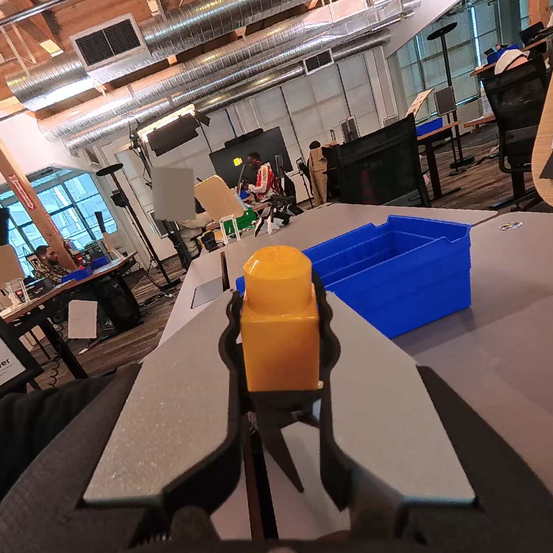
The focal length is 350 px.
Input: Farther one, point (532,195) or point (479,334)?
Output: Point (532,195)
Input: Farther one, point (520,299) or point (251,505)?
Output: Point (520,299)
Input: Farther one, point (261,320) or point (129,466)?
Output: Point (261,320)
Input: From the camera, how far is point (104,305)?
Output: Roughly 414.2 cm
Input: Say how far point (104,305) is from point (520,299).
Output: Roughly 439.6 cm
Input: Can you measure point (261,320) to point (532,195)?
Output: Roughly 355.2 cm
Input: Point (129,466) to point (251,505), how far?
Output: Roughly 25.5 cm
